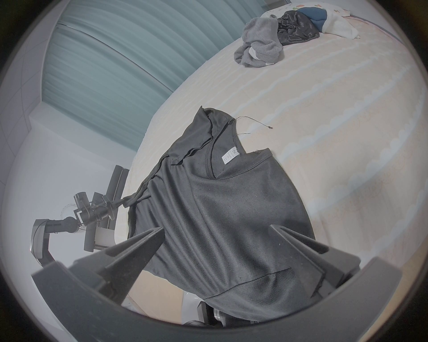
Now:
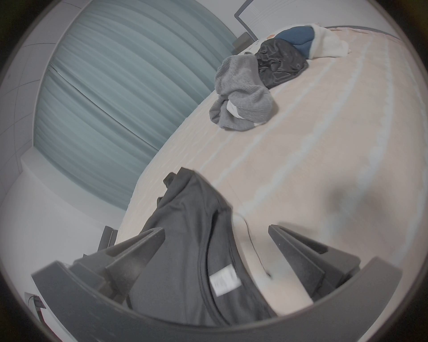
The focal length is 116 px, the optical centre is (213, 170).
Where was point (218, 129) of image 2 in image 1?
[240, 66]
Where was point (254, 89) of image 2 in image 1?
[268, 42]
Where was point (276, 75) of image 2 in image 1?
[290, 37]
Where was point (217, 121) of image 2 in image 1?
[239, 61]
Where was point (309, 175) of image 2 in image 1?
[288, 85]
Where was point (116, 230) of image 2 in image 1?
[126, 170]
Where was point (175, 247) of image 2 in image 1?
[201, 130]
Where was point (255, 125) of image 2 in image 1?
[266, 65]
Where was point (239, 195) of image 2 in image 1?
[249, 95]
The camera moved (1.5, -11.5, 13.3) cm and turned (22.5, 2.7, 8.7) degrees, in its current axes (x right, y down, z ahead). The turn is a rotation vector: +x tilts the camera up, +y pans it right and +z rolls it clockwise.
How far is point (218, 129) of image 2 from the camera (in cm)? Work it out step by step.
In image 1: (240, 66)
Lens distortion: too large to triangulate
Estimated depth ≈ 32.0 cm
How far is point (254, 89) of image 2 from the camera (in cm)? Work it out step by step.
In image 1: (268, 42)
Lens distortion: too large to triangulate
Estimated depth ≈ 17.7 cm
